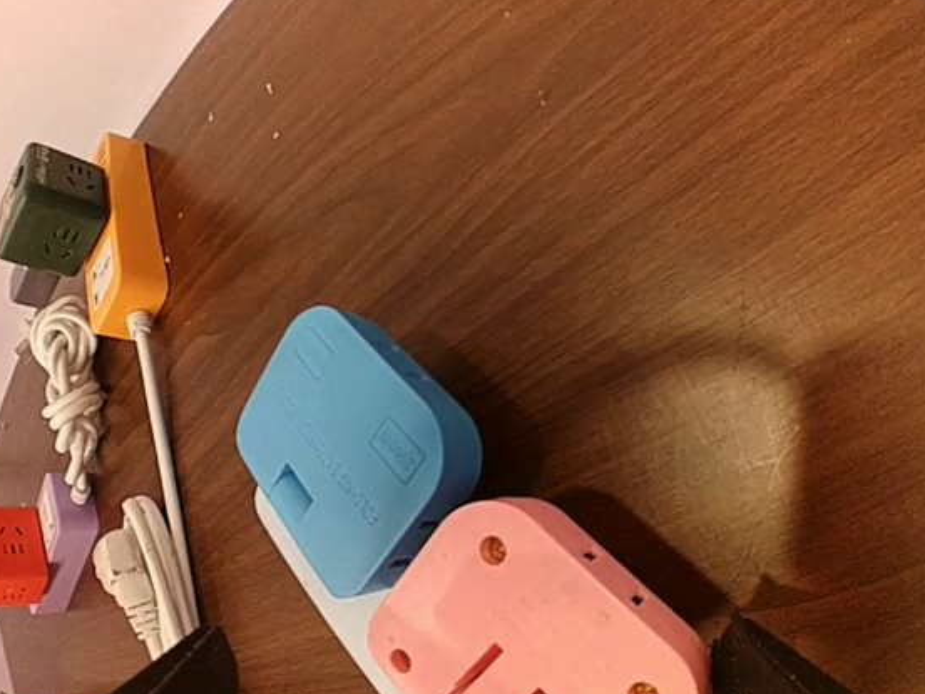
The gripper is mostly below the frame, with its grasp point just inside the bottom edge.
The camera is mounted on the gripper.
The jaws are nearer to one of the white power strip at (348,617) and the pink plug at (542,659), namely the pink plug.
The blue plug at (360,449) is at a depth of 12.7 cm.
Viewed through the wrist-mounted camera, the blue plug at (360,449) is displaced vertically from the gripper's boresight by 1.8 cm up.
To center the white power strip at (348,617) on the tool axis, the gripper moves 3.4 cm left and 3.6 cm down.
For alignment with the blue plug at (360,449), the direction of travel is left.
